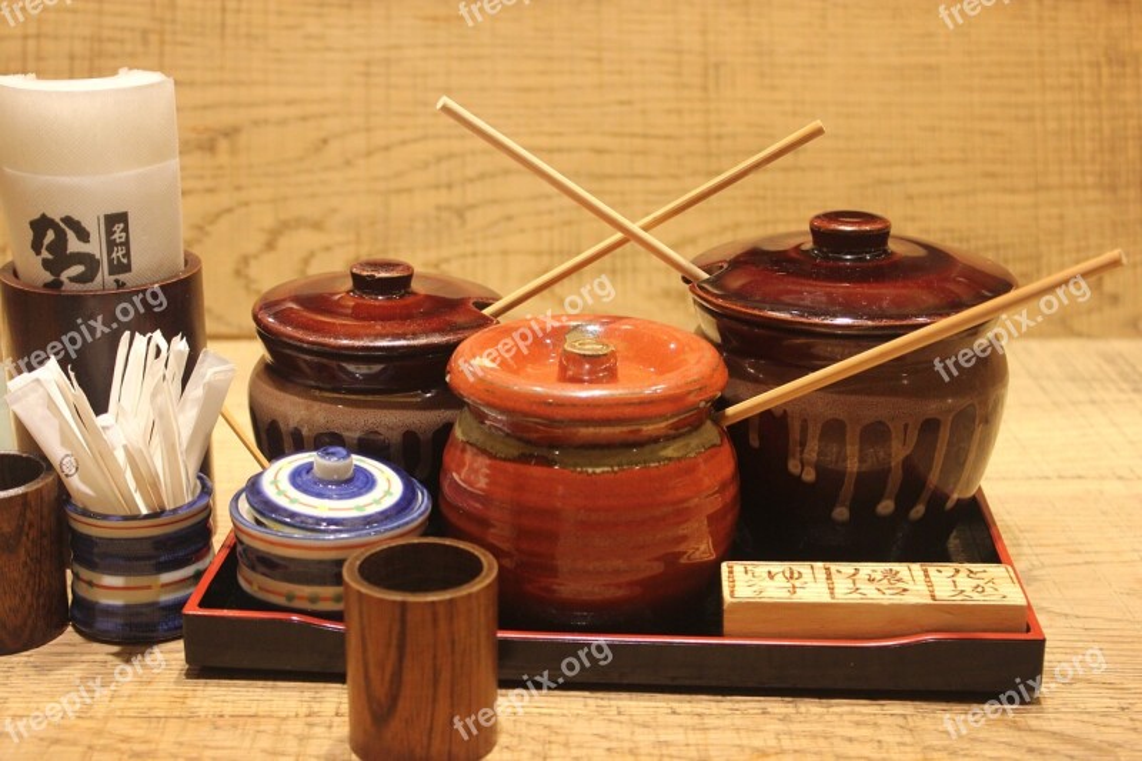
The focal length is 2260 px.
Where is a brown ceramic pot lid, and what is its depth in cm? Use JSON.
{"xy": [844, 277], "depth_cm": 101.8}
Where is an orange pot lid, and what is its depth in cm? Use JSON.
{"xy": [585, 370], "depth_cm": 96.5}
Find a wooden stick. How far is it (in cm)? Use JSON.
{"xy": [917, 340], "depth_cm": 95.7}
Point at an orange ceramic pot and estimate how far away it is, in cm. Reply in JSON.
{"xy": [591, 469], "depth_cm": 95.3}
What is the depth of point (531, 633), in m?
0.977
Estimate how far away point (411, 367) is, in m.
1.035
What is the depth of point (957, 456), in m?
1.025
